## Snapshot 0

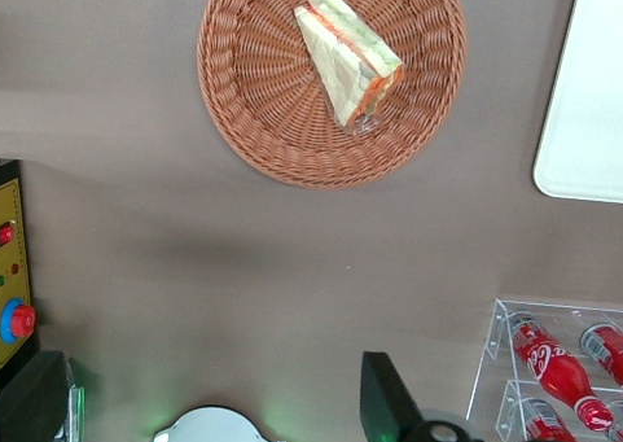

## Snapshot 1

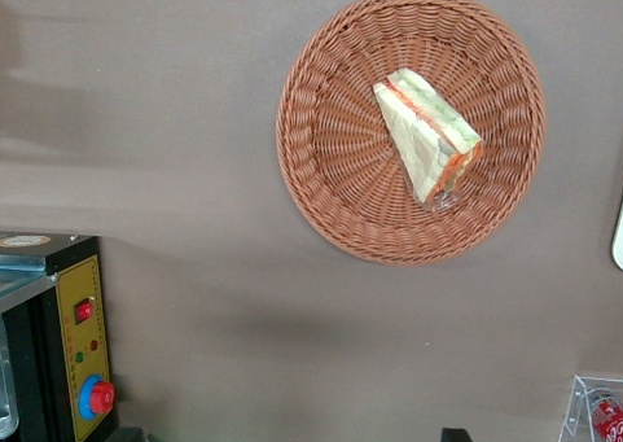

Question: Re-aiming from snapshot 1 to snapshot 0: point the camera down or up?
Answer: Down

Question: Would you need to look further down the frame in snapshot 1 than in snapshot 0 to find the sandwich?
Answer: Yes

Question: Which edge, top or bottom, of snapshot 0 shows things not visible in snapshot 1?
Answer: Bottom

